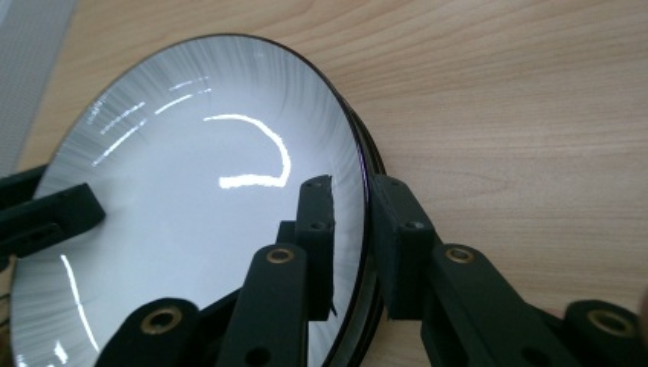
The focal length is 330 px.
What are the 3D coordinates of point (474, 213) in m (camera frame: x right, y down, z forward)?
(0.065, 0.013, 0.142)

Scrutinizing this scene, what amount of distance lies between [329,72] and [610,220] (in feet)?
0.485

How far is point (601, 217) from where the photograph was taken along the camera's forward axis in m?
0.124

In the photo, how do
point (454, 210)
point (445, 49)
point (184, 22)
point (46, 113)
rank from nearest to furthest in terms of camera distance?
point (454, 210), point (445, 49), point (184, 22), point (46, 113)

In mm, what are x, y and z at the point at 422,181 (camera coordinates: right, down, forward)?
(46, -1, 154)

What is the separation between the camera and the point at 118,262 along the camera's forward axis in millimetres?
181

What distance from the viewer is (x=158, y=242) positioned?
183mm

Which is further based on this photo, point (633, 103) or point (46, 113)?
point (46, 113)

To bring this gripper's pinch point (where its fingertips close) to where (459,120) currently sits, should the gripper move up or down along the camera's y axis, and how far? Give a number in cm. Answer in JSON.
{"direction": "up", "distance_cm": 3.6}

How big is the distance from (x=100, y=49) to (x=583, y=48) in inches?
14.05

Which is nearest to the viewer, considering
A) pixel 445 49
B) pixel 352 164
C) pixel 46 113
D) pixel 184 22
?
pixel 352 164

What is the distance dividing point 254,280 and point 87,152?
0.173 meters

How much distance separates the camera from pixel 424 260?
0.073 m

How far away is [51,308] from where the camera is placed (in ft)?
0.557

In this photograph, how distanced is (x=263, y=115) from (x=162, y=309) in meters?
0.130

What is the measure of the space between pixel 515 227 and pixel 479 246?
0.054 feet

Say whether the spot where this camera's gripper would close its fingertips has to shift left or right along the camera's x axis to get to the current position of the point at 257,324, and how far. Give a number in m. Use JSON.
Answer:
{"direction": "left", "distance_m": 0.019}

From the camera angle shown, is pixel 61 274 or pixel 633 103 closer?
pixel 633 103

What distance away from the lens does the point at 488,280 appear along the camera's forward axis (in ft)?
0.206

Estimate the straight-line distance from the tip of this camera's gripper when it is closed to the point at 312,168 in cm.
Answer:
4.7

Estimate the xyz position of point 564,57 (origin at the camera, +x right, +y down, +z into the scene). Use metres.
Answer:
(0.107, -0.056, 0.146)

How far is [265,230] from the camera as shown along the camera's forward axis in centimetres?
16.7

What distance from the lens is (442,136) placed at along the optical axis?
0.157 meters

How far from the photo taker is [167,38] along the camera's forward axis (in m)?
0.264

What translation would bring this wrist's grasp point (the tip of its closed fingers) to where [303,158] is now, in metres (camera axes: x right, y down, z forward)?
(-0.019, -0.019, 0.049)
